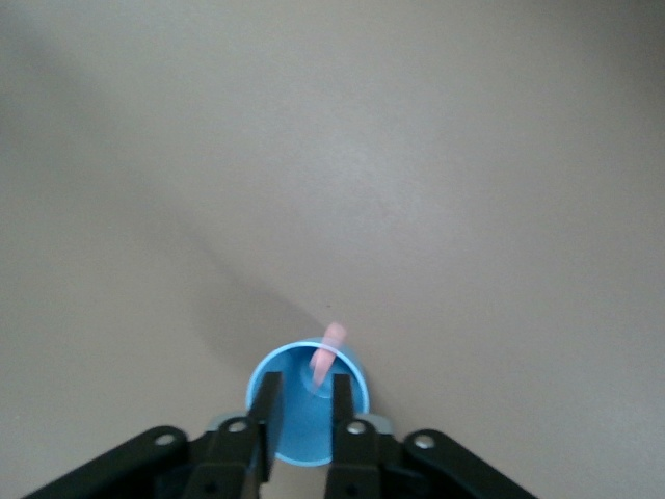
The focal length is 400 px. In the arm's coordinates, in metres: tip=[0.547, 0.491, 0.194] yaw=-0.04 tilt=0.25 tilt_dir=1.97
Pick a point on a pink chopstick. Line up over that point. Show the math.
Pink chopstick: at (327, 355)
Spot straight below the gripper: (337, 355)
Gap right in the image ≈ -0.008 m
Gap up in the image ≈ 0.000 m
Image right, in the arm's axes = (cos(yaw), sin(yaw)) = (cos(-0.04), sin(-0.04)) = (0.999, -0.040)
Image up, in the arm's axes = (-sin(yaw), cos(yaw)) = (0.040, 0.999)
Move = gap right * image right + gap up * image up = -0.008 * (0.999, -0.040) + 0.000 * (0.040, 0.999) = (-0.008, 0.000) m
Target = tip + move = (0.547, 0.491) + (-0.008, 0.000) = (0.539, 0.491) m
Distance to move = sqrt((-0.008)^2 + 0.000^2) = 0.008 m
Lined up before moving (within 0.02 m)? 0.008 < 0.02, so yes
